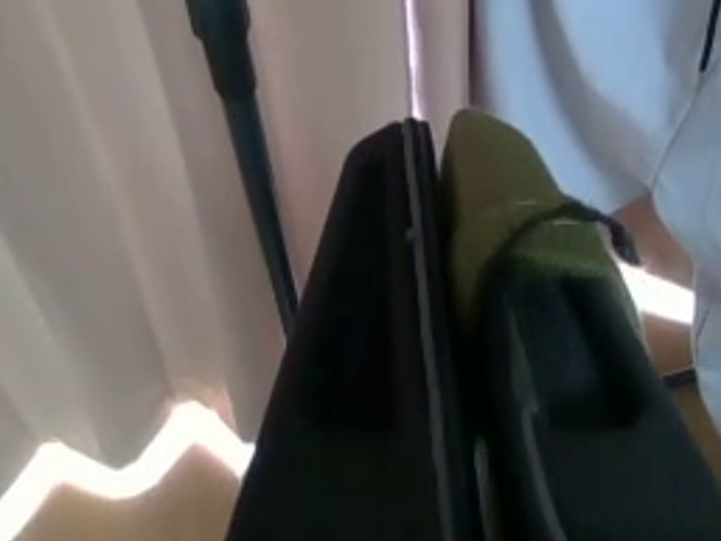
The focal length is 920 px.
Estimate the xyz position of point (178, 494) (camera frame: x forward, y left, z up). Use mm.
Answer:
(1124, 215, -266)

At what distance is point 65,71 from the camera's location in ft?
2.081

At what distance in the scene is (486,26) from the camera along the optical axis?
2.266 feet

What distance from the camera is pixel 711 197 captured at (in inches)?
24.63

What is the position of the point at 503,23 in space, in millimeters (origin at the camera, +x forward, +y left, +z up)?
(698, -113, 194)

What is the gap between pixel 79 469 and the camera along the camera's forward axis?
1150 mm

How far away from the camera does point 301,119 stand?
27.95 inches

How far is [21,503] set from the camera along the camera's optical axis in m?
1.135

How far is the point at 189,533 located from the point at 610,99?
0.717 meters

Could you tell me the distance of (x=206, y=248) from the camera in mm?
815

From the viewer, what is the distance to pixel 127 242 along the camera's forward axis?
79.8cm

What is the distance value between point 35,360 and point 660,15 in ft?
2.136

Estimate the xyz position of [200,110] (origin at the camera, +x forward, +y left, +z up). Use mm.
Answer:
(693, 120, 123)

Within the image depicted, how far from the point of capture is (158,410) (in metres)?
1.053

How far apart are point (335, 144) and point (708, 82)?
0.963 feet

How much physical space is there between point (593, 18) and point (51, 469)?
856 millimetres
